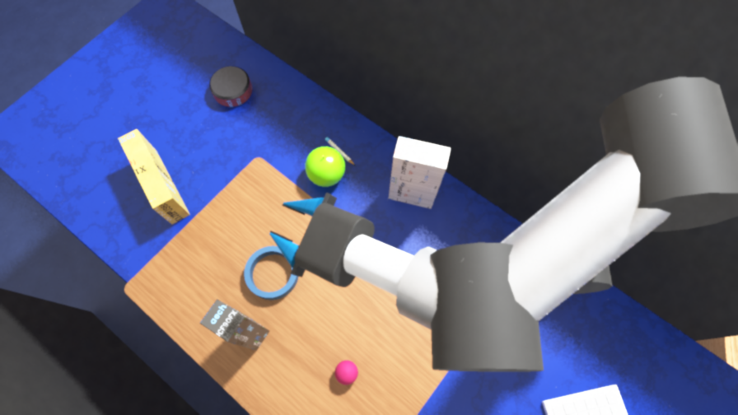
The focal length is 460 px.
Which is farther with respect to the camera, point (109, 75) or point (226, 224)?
point (109, 75)

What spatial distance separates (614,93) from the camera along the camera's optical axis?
0.74m

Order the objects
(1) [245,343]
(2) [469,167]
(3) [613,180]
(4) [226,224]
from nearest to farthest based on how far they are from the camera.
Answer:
(3) [613,180] < (1) [245,343] < (4) [226,224] < (2) [469,167]

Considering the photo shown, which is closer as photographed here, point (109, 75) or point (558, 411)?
point (558, 411)

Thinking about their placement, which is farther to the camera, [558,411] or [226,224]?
[226,224]

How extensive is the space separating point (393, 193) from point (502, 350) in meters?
0.55

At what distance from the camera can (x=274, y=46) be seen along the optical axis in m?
1.41

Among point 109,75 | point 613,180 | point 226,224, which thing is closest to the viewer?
point 613,180

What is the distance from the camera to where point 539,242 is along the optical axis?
0.38 metres

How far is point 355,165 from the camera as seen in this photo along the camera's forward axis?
36.97 inches

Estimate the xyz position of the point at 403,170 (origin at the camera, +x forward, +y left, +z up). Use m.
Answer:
(0.786, -0.058, 0.062)

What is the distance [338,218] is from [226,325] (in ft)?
0.91

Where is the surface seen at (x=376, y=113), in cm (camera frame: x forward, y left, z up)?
(131.8, -2.2, 27.0)

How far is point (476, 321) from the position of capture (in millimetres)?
371

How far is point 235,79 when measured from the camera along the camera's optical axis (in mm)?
975

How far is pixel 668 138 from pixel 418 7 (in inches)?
24.75

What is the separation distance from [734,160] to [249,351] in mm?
733

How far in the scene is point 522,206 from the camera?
3.919 ft

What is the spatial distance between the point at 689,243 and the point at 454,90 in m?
0.56

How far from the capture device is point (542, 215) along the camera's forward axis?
1.308ft

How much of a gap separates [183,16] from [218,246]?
1.898 feet

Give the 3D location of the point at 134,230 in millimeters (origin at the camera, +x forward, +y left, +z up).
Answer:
(892, 453, -44)

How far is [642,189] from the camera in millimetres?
364
